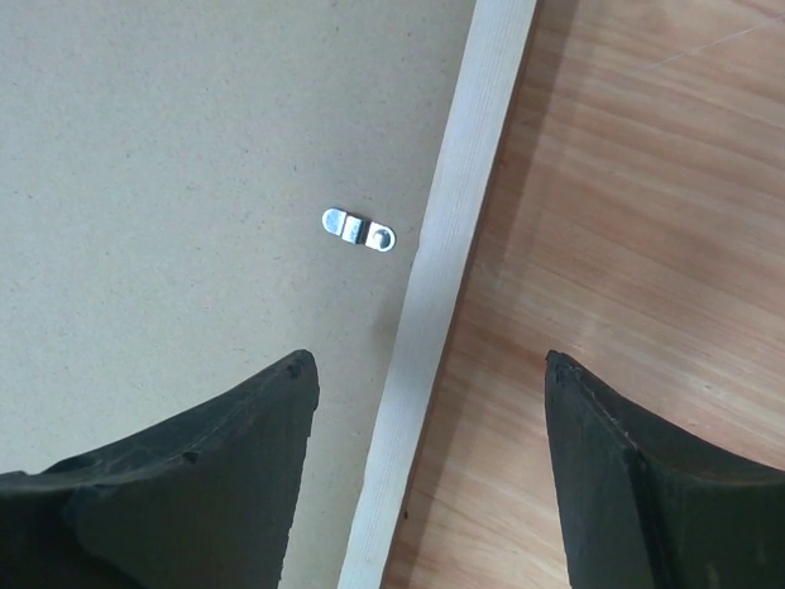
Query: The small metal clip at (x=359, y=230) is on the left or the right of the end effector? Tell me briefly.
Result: My answer: left.
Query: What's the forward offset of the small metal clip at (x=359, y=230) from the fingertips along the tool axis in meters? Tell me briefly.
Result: Estimated 0.042 meters.
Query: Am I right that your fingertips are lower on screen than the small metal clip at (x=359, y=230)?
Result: Yes.
